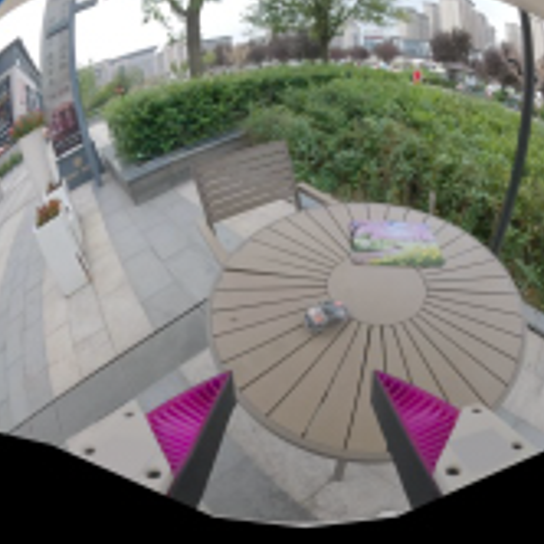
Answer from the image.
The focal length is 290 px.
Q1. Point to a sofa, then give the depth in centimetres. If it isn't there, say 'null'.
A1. null

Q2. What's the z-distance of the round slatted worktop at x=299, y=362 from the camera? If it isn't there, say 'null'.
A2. The round slatted worktop at x=299, y=362 sits about 55cm away.

